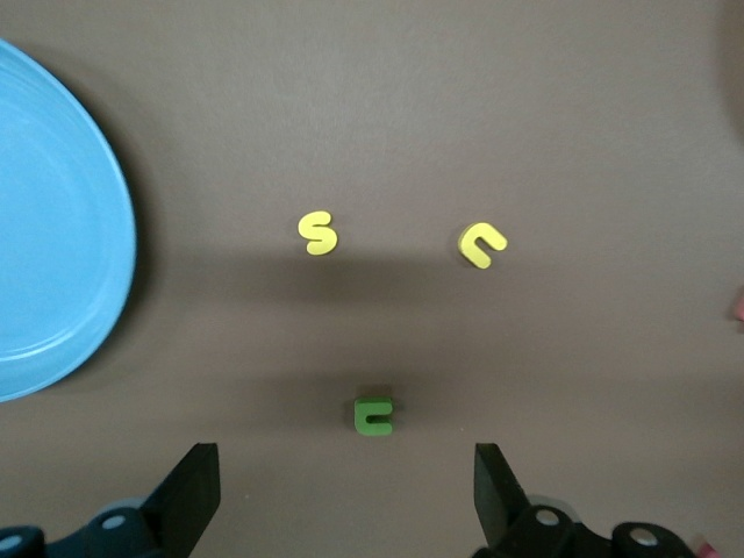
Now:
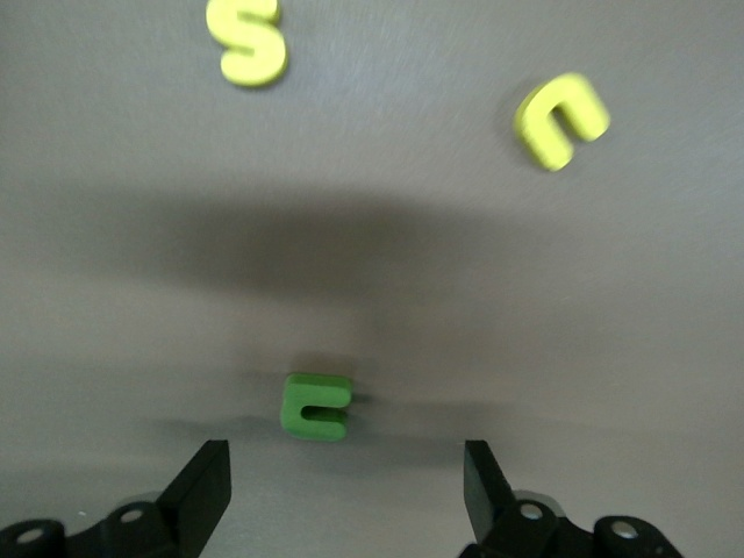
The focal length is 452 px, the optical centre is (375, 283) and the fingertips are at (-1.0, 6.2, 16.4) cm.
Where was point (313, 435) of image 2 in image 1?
[374, 432]
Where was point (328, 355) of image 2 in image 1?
[377, 385]
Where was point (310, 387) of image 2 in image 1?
[369, 404]
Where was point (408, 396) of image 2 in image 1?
[426, 404]
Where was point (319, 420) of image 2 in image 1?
[377, 423]
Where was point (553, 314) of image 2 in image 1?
[502, 343]
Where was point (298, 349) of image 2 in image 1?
[359, 383]
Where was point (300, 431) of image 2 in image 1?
[366, 431]
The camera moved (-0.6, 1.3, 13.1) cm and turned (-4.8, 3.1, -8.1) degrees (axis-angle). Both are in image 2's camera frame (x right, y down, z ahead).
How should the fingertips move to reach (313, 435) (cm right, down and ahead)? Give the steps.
In image 1: (374, 432)
Lens distortion: small
Without the rotation = (374, 432) rotated by (4.8, -3.1, 8.1) degrees = (332, 388)
Parallax in y = 388 - 435 = -47 px
Pixels from centre = 388 - 283 = 105 px
Depth = (focal length * move down - pixels from centre * move ahead) / parallax = (452 * 1.3 - 105 * 13.1) / (-47) = (587.6 - 1375.5) / (-47) = -787.9 / (-47) = 16.8 cm
Right of the camera = (x - centre x) * depth / focal length = (313 - 375) * 16.8 / 452 = -2.3 cm
Down from the camera = (y - centre y) * depth / focal length = (435 - 283) * 16.8 / 452 = 5.6 cm
From the fingertips = (right, down, depth) - fingertips = (-2.3, 5.6, 16.8) - (-1.0, 6.2, 16.4) = (-1.3, -0.6, 0.4) cm
Would closing now pinch that exact spot? maybe
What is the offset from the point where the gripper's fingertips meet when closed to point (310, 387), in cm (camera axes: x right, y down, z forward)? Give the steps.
In image 1: (369, 404)
Lens distortion: small
Without the rotation = (369, 404) rotated by (4.8, -3.1, 8.1) degrees = (331, 361)
Parallax in y = 361 - 387 = -26 px
Pixels from centre = 361 - 283 = 78 px
Depth = (focal length * move down - pixels from centre * move ahead) / parallax = (452 * 1.3 - 78 * 13.1) / (-26) = (587.6 - 1021.8) / (-26) = -434.2 / (-26) = 16.7 cm
Right of the camera = (x - centre x) * depth / focal length = (310 - 375) * 16.7 / 452 = -2.4 cm
Down from the camera = (y - centre y) * depth / focal length = (387 - 283) * 16.7 / 452 = 3.8 cm
From the fingertips = (right, down, depth) - fingertips = (-2.4, 3.8, 16.7) - (-1.0, 6.2, 16.4) = (-1.4, -2.4, 0.3) cm
Would closing now pinch that exact spot? no
